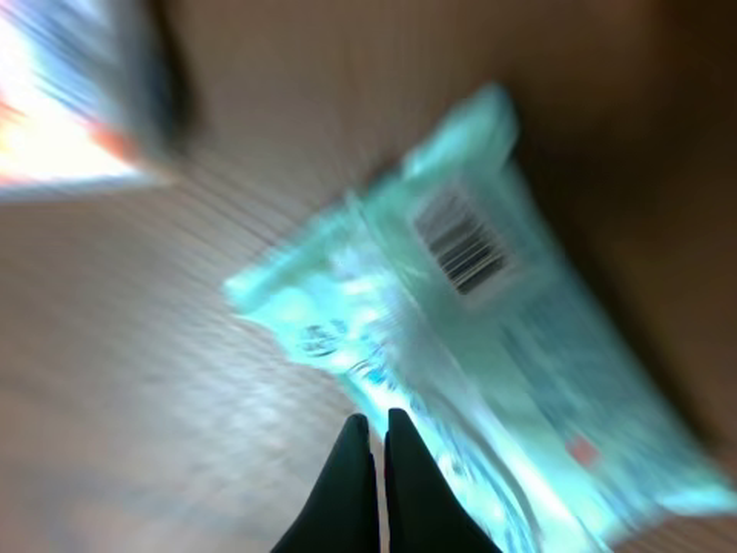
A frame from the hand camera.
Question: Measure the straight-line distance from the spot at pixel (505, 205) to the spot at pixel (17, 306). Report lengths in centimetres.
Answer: ~15.6cm

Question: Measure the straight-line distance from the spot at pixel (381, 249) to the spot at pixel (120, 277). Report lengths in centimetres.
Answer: ~8.3cm

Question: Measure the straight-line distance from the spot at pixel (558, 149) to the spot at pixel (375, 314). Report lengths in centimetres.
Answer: ~6.6cm

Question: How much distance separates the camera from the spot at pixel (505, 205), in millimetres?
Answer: ~131mm

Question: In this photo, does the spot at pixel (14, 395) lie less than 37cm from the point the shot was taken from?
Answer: yes

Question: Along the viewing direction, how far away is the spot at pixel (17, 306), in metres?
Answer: ~0.161m

